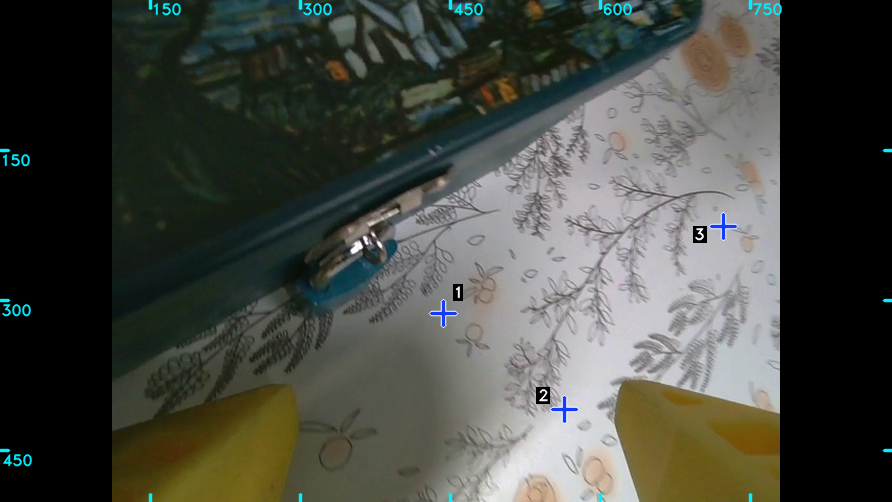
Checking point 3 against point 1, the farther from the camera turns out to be point 3.
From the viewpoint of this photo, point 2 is 0.138 m away.
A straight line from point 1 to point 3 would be 0.154 m long.
